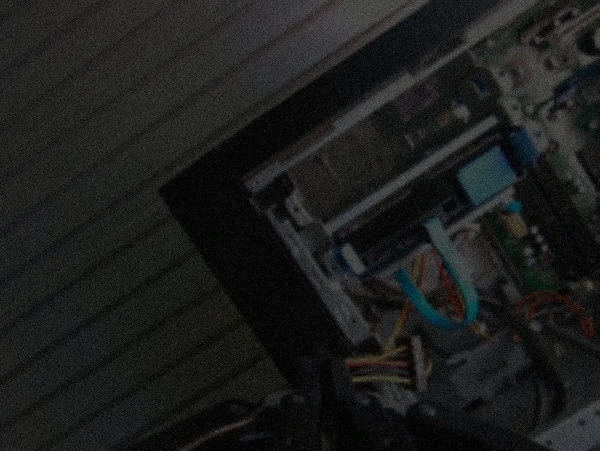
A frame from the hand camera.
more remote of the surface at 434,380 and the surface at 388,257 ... the surface at 434,380
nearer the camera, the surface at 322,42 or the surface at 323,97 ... the surface at 323,97
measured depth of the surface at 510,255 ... 338 millimetres
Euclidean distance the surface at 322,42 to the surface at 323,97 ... 202 millimetres
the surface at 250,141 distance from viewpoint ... 174 millimetres
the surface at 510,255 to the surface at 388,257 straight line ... 200 millimetres
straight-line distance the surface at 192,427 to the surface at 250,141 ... 122 millimetres
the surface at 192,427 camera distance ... 95 millimetres
